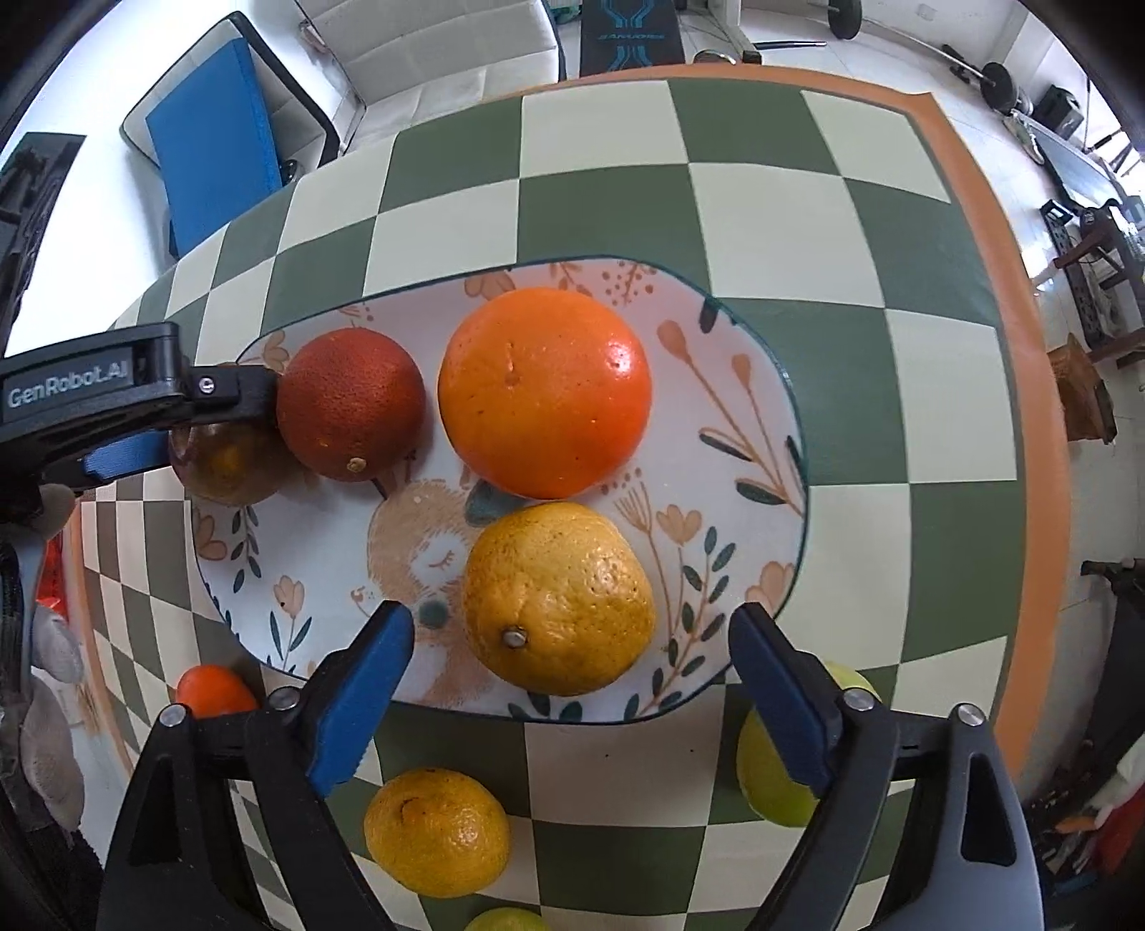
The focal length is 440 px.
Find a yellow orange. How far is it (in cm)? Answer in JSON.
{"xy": [558, 599], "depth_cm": 10.0}
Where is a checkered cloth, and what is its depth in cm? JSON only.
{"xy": [600, 178], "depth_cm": 16.4}
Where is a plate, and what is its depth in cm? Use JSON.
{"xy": [773, 400], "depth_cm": 12.4}
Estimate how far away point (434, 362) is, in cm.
16.0
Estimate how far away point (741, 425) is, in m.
0.134
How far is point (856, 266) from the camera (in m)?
0.142
